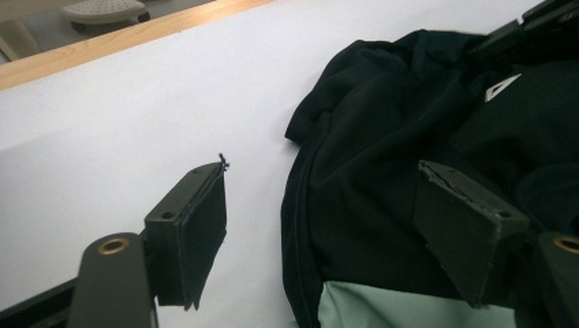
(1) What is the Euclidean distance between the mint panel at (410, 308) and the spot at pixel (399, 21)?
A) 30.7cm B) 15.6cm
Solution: A) 30.7cm
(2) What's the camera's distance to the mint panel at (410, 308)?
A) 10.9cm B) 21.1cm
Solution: A) 10.9cm
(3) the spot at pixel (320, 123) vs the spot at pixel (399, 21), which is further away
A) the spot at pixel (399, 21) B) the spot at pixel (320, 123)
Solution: A) the spot at pixel (399, 21)
